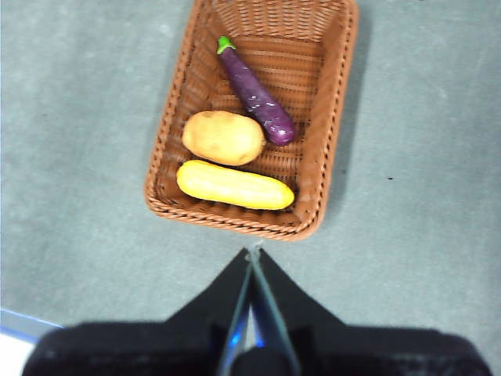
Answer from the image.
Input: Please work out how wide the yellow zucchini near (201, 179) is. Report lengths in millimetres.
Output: 37 millimeters.
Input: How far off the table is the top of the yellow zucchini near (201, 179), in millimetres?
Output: 56 millimeters.
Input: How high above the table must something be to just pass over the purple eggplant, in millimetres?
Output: 56 millimeters.
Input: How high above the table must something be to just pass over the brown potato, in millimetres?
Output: 72 millimeters.
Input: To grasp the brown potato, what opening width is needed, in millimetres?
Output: 55 millimeters.
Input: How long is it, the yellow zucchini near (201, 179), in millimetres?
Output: 129 millimeters.
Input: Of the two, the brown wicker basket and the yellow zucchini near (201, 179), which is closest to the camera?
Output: The yellow zucchini.
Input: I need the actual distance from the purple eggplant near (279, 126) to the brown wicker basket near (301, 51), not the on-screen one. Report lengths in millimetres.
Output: 129 millimeters.
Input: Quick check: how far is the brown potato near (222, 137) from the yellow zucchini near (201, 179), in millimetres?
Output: 51 millimeters.
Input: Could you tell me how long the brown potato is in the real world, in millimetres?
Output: 89 millimeters.
